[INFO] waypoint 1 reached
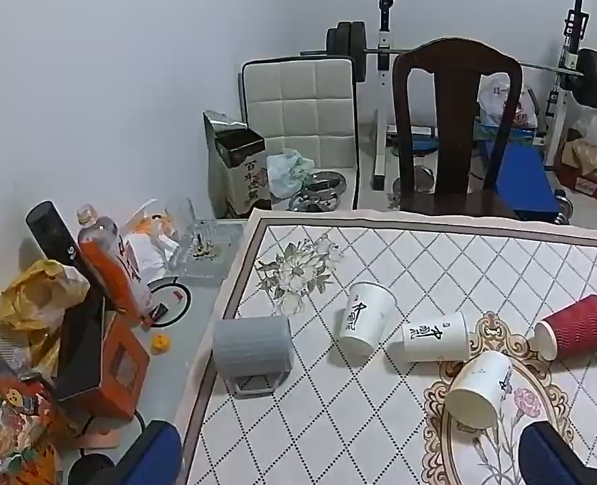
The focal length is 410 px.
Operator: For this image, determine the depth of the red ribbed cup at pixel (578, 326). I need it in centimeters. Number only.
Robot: 47.1
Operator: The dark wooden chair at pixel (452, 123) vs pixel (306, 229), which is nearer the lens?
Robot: pixel (306, 229)
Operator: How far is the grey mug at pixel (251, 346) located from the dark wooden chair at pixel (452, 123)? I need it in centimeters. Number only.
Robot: 103.9
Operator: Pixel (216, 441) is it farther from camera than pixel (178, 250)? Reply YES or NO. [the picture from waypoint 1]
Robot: NO
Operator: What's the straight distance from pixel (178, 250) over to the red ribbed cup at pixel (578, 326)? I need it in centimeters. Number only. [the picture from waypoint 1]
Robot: 69.5
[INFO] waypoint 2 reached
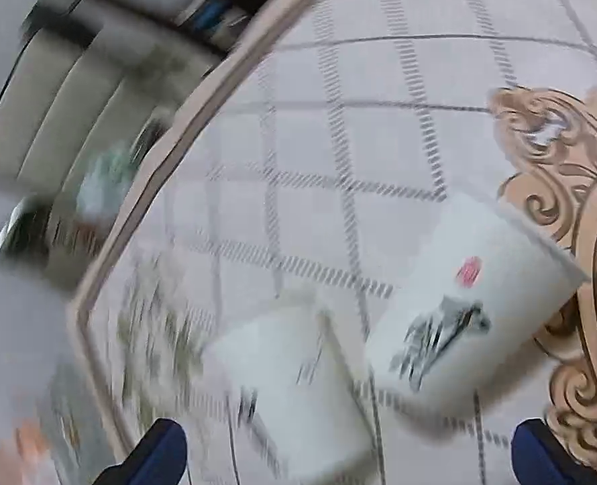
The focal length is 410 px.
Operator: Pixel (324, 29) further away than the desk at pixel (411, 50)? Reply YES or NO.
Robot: YES
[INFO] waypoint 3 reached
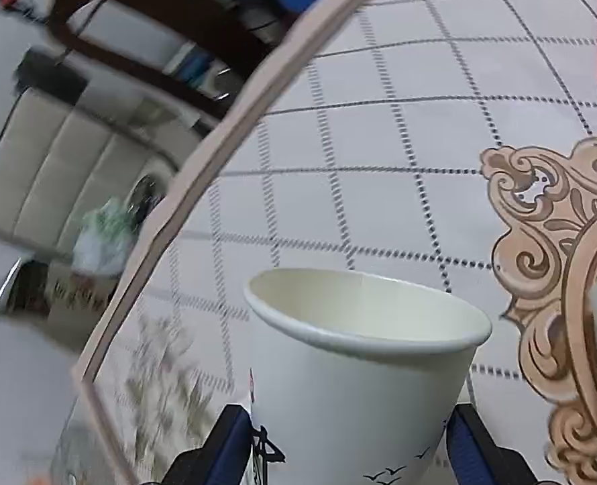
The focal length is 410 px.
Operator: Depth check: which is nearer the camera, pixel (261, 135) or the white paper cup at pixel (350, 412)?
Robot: white paper cup at pixel (350, 412)
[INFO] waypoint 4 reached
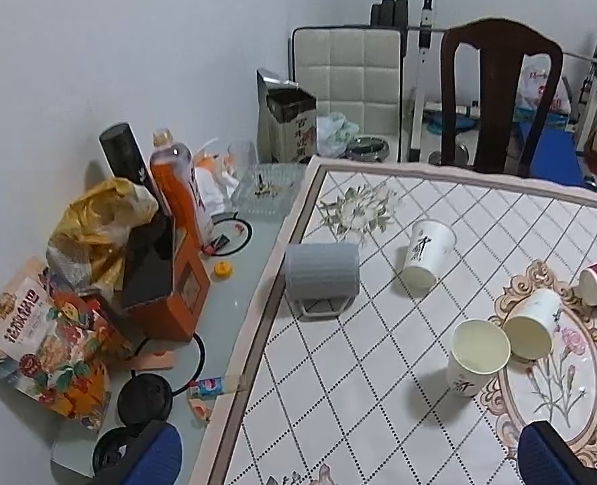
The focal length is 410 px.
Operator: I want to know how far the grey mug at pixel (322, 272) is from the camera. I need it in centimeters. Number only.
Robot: 55.4
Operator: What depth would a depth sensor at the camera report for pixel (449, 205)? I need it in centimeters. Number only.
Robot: 72.6
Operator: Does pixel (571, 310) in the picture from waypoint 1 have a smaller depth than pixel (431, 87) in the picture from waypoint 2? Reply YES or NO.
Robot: NO
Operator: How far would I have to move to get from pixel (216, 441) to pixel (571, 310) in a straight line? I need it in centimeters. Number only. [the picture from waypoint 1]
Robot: 53.5
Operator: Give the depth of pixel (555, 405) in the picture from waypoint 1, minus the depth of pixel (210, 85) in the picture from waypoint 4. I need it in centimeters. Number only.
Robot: -47.8
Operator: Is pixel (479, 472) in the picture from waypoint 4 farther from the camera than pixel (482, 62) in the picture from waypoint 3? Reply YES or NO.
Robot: YES
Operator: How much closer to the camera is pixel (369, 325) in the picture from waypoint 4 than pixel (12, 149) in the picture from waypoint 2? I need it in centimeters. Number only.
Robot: 33.8
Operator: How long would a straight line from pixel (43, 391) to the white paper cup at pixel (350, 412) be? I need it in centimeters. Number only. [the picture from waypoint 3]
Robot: 82.7
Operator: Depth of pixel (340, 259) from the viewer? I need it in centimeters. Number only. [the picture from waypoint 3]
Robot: 28.7
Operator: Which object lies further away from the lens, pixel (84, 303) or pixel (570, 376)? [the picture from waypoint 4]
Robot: pixel (84, 303)
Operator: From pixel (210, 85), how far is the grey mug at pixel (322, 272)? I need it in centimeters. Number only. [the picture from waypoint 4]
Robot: 61.8
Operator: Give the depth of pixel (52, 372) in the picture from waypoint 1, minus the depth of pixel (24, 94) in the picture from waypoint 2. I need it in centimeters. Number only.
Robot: -34.9
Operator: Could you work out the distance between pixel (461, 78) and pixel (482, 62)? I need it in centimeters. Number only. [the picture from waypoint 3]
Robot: 2.2
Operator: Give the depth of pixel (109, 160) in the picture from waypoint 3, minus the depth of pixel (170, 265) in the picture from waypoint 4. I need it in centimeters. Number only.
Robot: 49.6
